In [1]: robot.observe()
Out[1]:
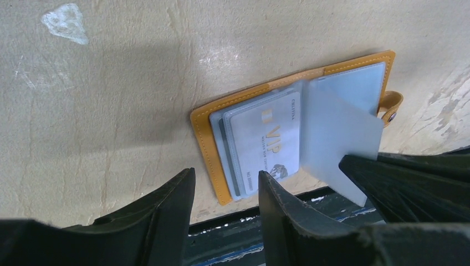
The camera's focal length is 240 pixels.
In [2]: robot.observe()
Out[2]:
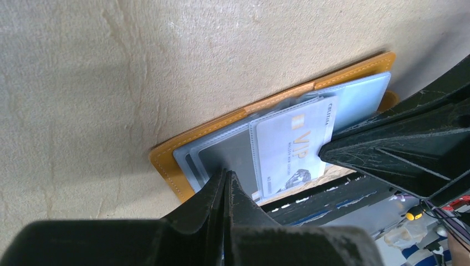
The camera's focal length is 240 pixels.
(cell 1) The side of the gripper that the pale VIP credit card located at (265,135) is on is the right.
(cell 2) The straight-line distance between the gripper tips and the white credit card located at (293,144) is 5.1 centimetres.
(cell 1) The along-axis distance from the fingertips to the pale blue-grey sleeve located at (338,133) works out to 3.4 centimetres.
